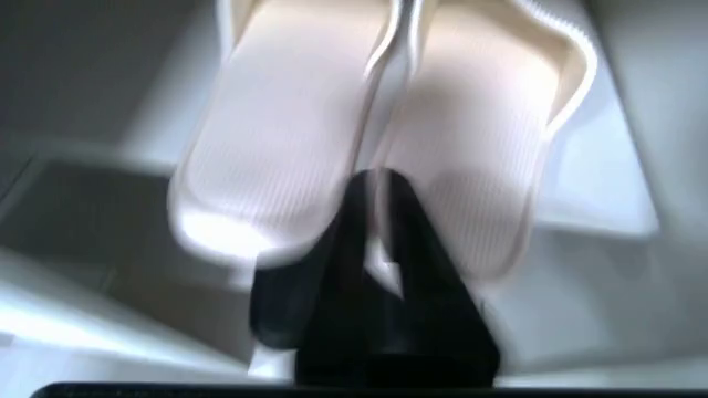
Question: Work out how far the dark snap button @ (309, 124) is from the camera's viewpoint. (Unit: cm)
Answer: No dark snap button in view, so I can't say.

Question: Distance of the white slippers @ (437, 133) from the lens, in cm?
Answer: About 16.2 centimeters.

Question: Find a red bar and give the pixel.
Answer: I don't see any red bar in this image.

